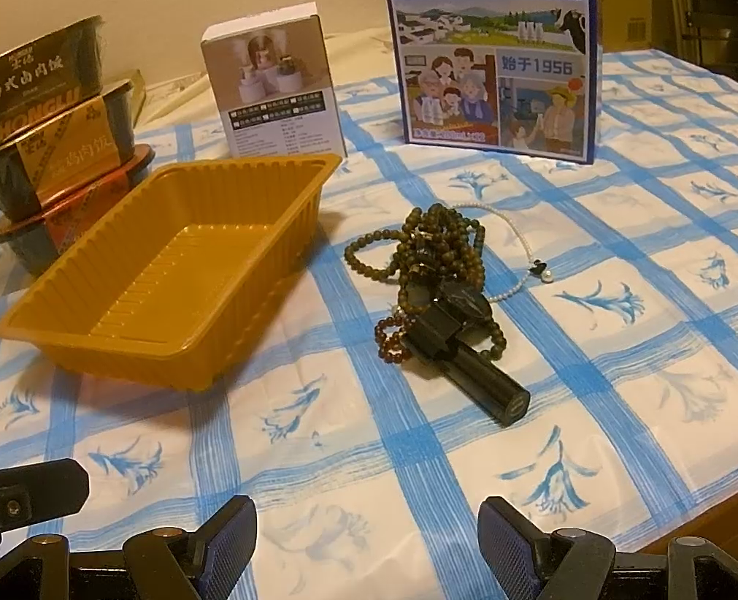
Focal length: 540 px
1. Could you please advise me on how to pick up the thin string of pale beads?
Grip it gently and lift it slowly so that the string doesn't snag or break.
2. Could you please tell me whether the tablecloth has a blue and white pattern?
Yes, the tablecloth has a blue and white pattern.
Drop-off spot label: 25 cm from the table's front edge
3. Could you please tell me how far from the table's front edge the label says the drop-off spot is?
The label says the drop-off spot is 25 cm from the table's front edge.
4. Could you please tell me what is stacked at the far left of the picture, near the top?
Packaged food containers
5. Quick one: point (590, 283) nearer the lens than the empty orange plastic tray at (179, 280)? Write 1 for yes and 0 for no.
1
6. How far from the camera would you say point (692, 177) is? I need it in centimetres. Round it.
~51 centimetres.
